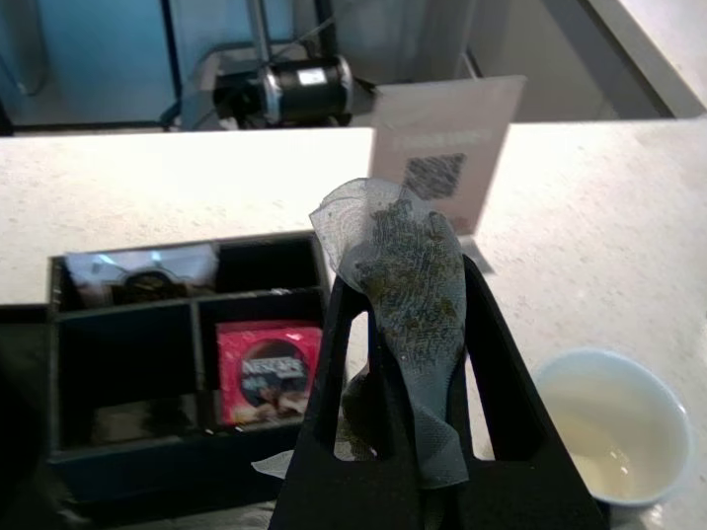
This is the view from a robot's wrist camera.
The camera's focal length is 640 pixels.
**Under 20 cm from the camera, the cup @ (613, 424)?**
No

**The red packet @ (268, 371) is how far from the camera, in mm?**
400 mm

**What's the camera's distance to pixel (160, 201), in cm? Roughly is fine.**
55 cm

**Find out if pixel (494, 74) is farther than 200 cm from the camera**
No

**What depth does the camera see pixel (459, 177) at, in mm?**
490 mm

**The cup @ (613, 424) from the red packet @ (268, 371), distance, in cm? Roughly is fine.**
21 cm

